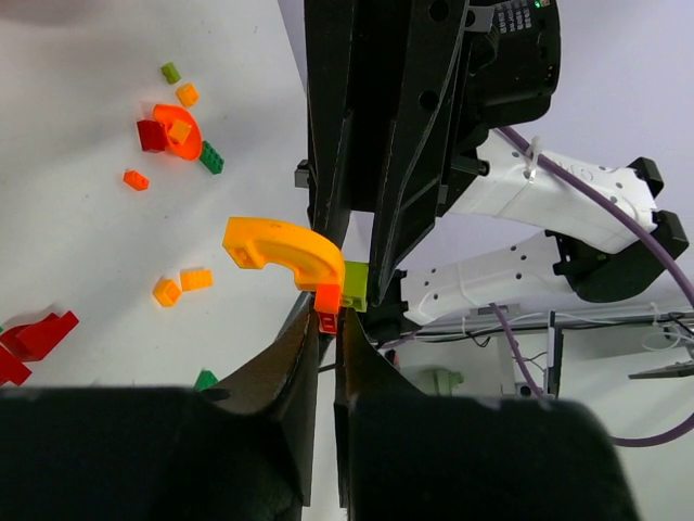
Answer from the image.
The photo places the spot at x=689, y=213 at a depth of 71cm.
The photo places the spot at x=279, y=289 at a depth of 54cm.
The photo places the spot at x=66, y=83 at a depth of 28cm.
The photo places the spot at x=411, y=375 at a depth of 112cm.
The photo places the spot at x=482, y=55 at a depth of 23cm.
The photo places the spot at x=401, y=66 at a depth of 17cm.
Measured from the camera, the spot at x=279, y=80 is 62cm away.
Measured point to point, the spot at x=482, y=55 and the spot at x=279, y=289 are 37cm apart.
